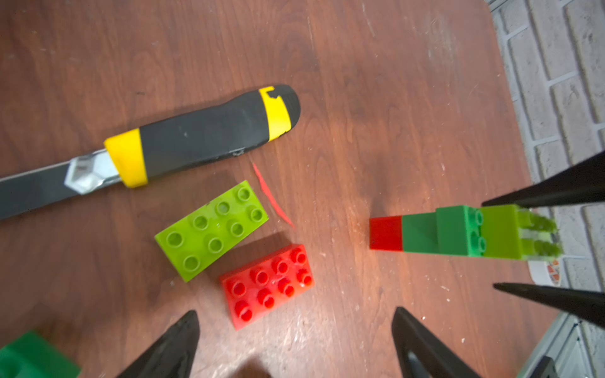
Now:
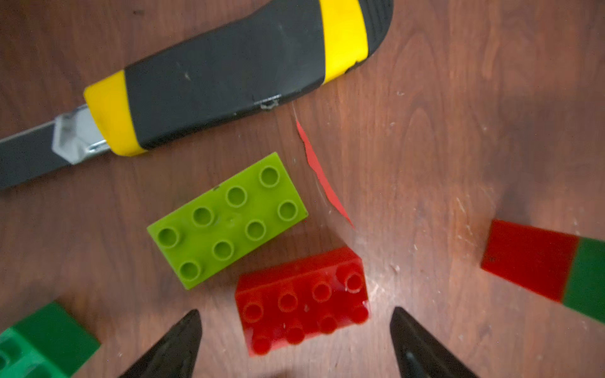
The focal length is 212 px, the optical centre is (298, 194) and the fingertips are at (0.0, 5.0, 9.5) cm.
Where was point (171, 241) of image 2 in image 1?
[177, 242]
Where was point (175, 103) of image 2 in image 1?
[177, 150]
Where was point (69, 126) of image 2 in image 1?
[85, 165]
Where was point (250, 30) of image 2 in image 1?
[225, 111]
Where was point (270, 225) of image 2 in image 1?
[246, 225]
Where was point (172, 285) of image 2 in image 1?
[160, 294]
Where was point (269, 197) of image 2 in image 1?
[245, 207]
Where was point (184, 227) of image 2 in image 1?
[187, 231]
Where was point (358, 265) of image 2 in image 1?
[302, 249]
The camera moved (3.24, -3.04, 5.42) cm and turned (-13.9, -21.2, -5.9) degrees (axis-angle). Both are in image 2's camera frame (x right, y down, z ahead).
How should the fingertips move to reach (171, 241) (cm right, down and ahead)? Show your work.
Same point in image 1: (177, 242)
Lens distortion: small
With the camera's turn undone = (177, 242) rotated by (13.9, 21.2, 5.9) degrees = (266, 180)
Disparity in x = 266 - 171 = 95 px
Pixels from centre = 266 - 298 = -32 px
Depth = (focal length * move right - pixels from centre * move ahead) / disparity = (212 * 3.24 - (-32) * 5.42) / 95 = (686.88 - (-173.44)) / 95 = 860.32 / 95 = 9.1 cm
Right of the camera: about -5.4 cm
Down from the camera: about 1.8 cm
Offset = (right, down, depth) - fingertips = (-5.4, 1.8, 9.1) - (0.0, 5.0, 9.5) = (-5.4, -3.2, -0.4) cm
Between the fingers? no
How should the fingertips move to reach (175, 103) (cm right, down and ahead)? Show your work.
Same point in image 1: (177, 150)
Lens distortion: small
With the camera's turn undone = (177, 150) rotated by (13.9, 21.2, 5.9) degrees = (268, 93)
Disparity in x = 268 - 175 = 93 px
Pixels from centre = 268 - 298 = -30 px
Depth = (focal length * move right - pixels from centre * move ahead) / disparity = (212 * 3.24 - (-30) * 5.42) / 93 = (686.88 - (-162.6)) / 93 = 849.48 / 93 = 9.1 cm
Right of the camera: about -5.3 cm
Down from the camera: about -3.7 cm
Offset = (right, down, depth) - fingertips = (-5.3, -3.7, 9.1) - (0.0, 5.0, 9.5) = (-5.3, -8.7, -0.4) cm
Between the fingers? no
